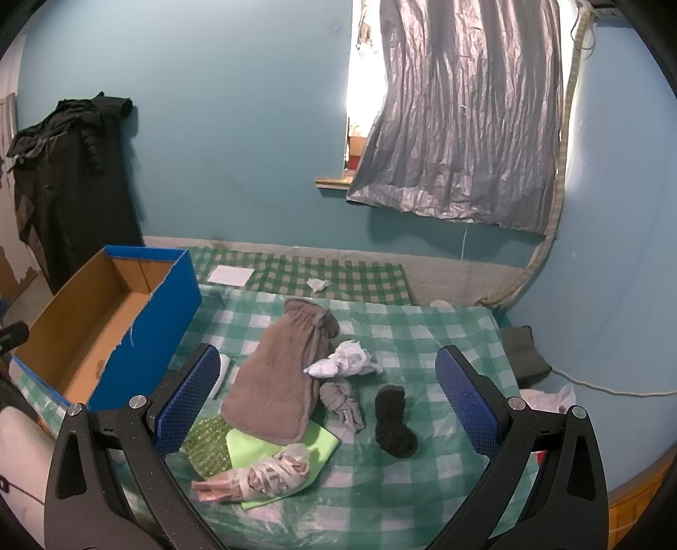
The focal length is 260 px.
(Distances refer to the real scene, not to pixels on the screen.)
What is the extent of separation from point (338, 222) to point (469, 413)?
3.453 feet

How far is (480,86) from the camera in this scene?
656mm

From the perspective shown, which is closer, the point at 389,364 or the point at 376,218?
the point at 389,364

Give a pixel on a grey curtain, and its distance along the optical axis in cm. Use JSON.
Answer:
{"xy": [466, 114], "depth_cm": 73.4}

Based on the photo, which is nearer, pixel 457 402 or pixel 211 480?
pixel 457 402

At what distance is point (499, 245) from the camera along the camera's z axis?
105.5 centimetres

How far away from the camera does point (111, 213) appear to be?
93.6 cm

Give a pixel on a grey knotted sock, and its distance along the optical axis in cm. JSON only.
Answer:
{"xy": [343, 402], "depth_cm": 28.0}

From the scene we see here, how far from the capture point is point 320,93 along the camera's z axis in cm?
79.0

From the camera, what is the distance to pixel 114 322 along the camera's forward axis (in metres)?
0.368

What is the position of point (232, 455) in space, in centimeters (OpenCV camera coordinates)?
(-10.3, 19.6, 21.9)

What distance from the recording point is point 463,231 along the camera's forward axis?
1.044 metres

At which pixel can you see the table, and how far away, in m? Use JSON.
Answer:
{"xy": [423, 339], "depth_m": 0.403}

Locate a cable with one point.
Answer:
[617,392]

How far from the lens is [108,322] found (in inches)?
14.37

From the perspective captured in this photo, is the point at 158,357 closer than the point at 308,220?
Yes

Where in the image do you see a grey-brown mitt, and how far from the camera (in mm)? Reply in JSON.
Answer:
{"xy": [279, 372], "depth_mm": 295}

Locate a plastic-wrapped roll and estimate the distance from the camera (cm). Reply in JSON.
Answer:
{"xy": [258, 470], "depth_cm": 18.1}

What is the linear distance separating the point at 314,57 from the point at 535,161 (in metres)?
0.980

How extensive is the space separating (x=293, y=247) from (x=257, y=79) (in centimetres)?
75.3

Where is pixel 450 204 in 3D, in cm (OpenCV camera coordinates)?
(46.9, -26.6, 89.7)

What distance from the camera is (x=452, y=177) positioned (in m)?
0.847

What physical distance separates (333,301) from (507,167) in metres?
0.934
